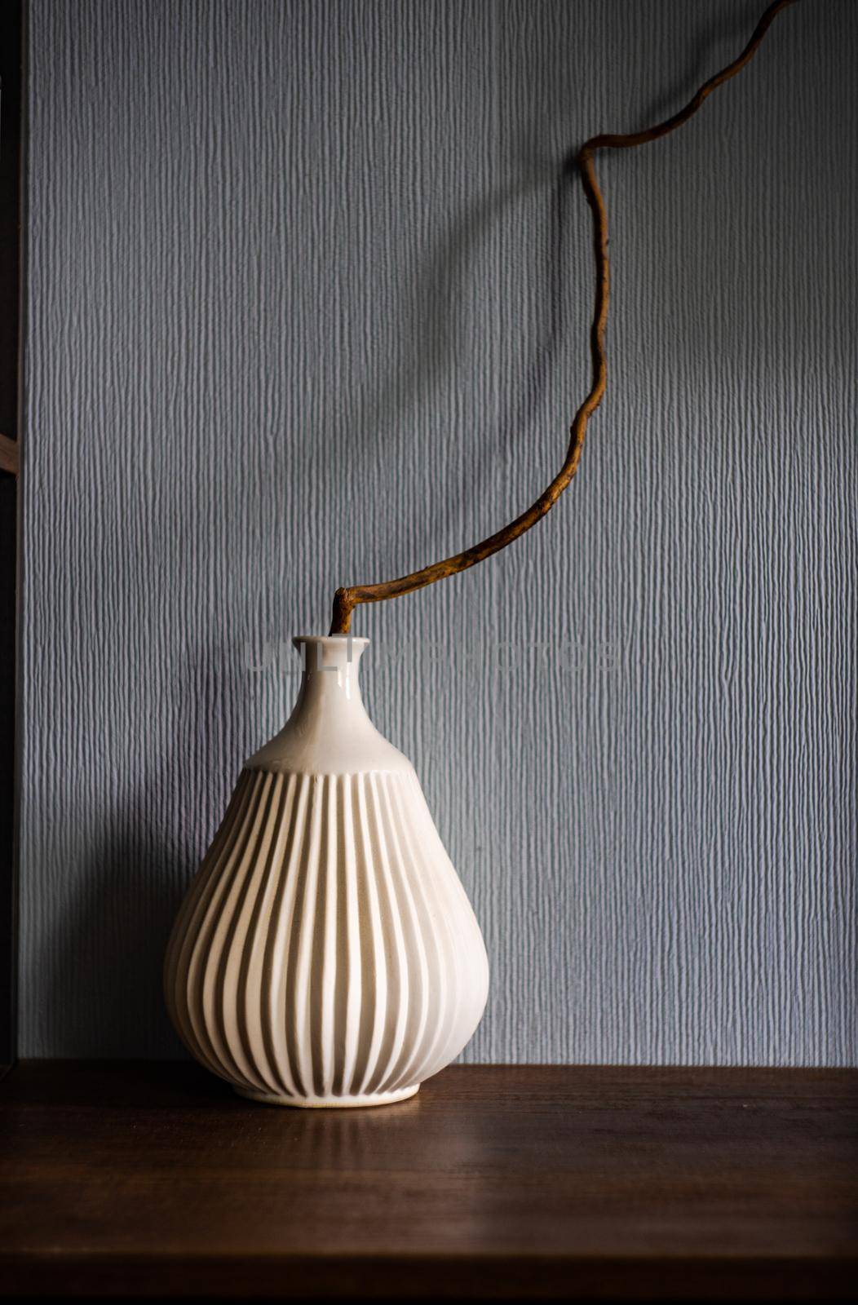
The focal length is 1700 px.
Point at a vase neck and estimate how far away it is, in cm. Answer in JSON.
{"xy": [329, 718], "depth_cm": 73.3}
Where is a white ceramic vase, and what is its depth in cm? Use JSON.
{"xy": [325, 917], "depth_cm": 70.5}
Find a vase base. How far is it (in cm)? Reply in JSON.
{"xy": [328, 1099], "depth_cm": 72.2}
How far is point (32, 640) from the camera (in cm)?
79.7
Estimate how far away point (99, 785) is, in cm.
79.6
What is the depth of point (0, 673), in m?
0.781
